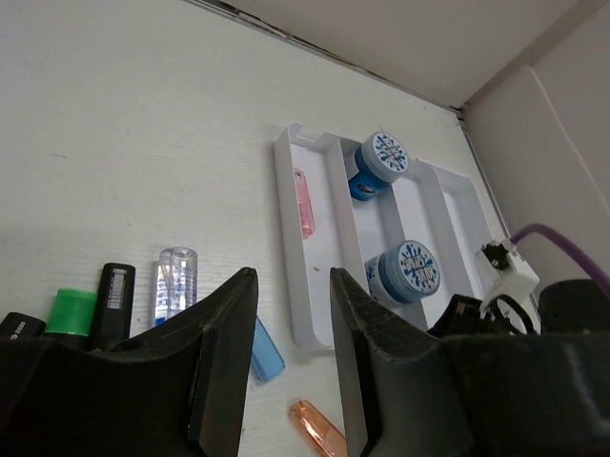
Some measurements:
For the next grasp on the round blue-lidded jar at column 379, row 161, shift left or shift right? right
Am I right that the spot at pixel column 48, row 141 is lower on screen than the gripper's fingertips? no
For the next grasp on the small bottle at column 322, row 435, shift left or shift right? right
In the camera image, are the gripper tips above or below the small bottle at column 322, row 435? above
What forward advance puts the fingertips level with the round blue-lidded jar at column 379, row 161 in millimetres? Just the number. 265
